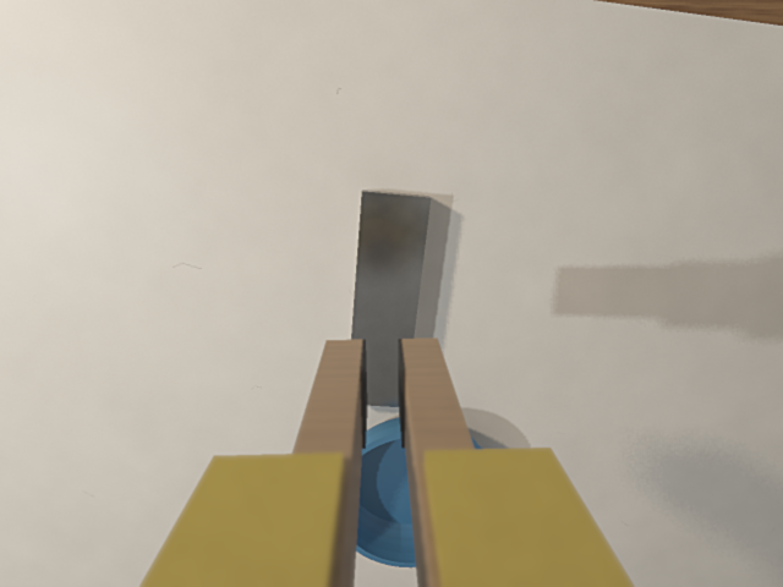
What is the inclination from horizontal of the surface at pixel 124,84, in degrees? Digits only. 0
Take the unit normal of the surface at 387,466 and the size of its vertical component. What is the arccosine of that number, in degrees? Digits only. 0
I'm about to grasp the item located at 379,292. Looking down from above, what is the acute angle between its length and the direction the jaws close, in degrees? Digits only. 84
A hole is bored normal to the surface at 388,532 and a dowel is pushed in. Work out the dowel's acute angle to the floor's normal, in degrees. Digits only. 66
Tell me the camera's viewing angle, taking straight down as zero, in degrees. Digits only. 18
